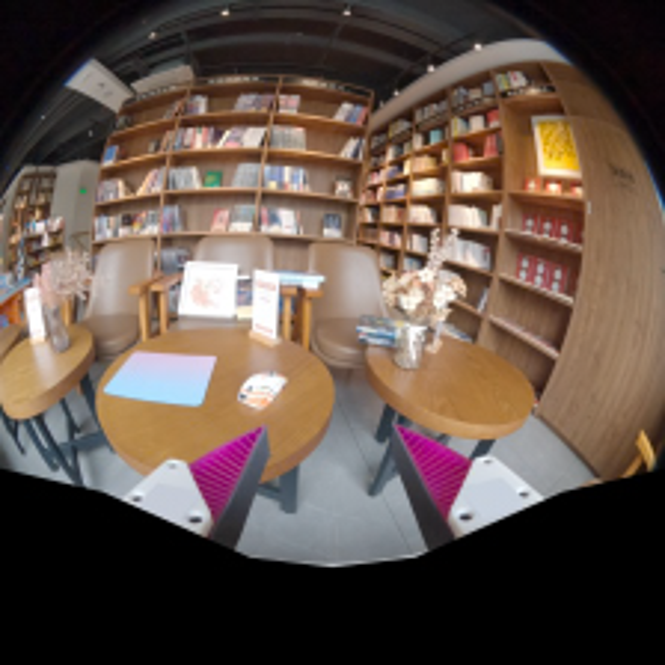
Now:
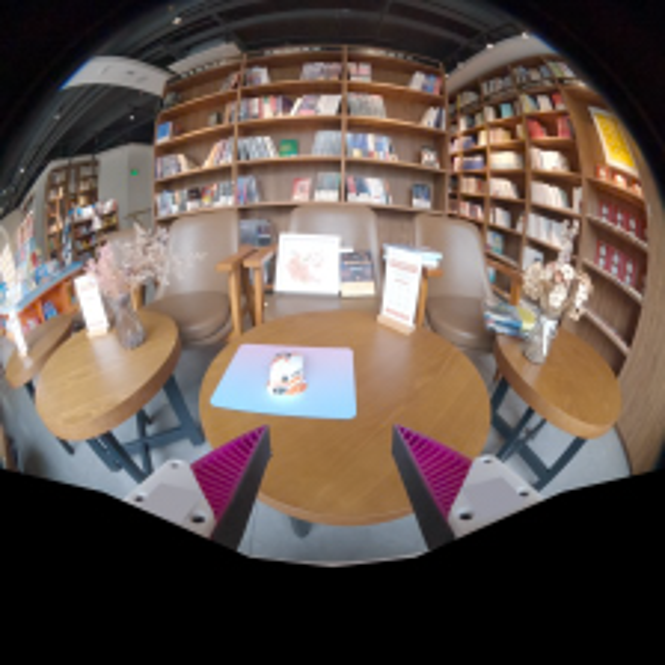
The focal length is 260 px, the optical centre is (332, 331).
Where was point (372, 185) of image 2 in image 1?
[284, 216]
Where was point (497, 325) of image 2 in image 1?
[369, 336]
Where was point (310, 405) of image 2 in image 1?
[169, 395]
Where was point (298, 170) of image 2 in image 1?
[219, 201]
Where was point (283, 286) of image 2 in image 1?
[186, 310]
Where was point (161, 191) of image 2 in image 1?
[99, 215]
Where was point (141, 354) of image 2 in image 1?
[64, 357]
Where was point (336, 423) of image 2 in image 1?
[185, 409]
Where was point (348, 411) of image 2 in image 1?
[196, 400]
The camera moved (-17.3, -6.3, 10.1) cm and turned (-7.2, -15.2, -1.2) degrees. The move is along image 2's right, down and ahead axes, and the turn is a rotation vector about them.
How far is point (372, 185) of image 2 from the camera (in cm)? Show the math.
Match in image 1: (284, 216)
Lens distortion: too large to triangulate
Depth ~ 179.5 cm
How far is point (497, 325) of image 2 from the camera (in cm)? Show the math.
Match in image 1: (369, 336)
Lens distortion: too large to triangulate
Depth ~ 69.6 cm
